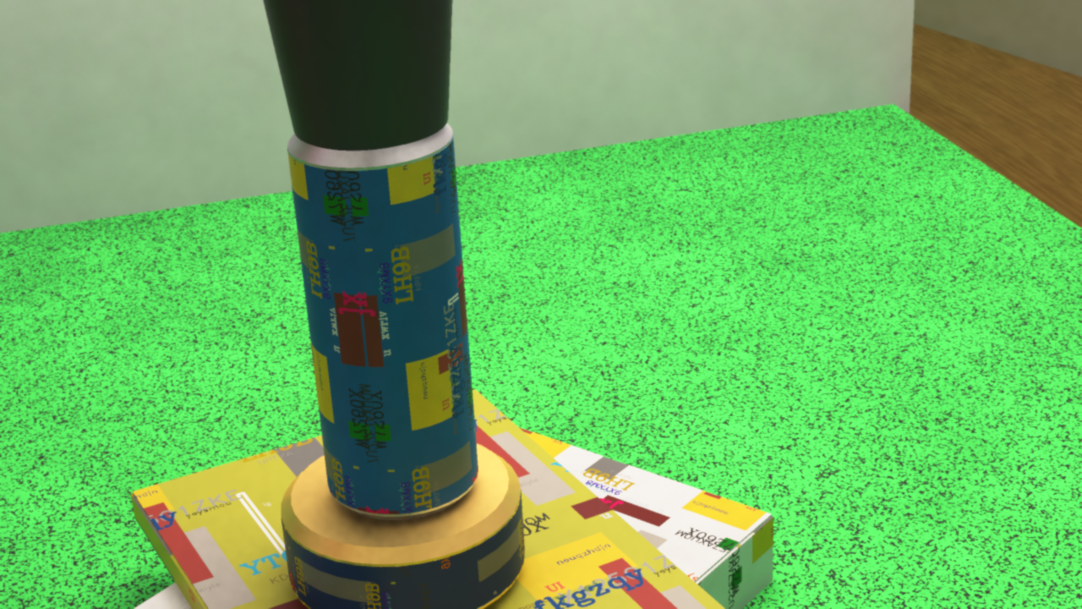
For the can located at (387, 323), the width is 0.051 m.
By my estimate, the can located at (387, 323) is 0.545 m from the camera.
